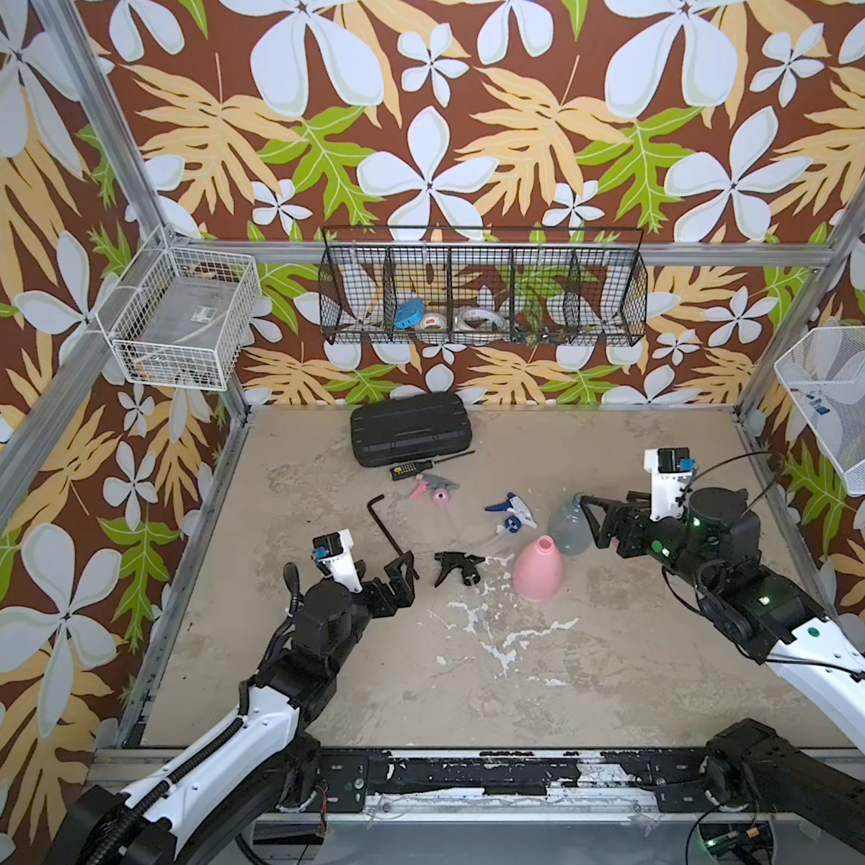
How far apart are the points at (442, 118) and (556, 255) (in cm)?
28.6
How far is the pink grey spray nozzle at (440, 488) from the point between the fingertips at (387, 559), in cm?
25.7
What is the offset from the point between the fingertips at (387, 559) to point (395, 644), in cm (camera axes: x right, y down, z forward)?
0.4, 15.8, 6.3
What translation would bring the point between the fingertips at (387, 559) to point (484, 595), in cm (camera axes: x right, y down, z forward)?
15.8, 8.2, 9.8
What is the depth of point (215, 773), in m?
0.49
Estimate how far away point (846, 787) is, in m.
0.54
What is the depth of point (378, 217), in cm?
92.1
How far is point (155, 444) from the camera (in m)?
0.94
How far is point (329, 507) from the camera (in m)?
1.06
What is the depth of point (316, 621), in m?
0.62
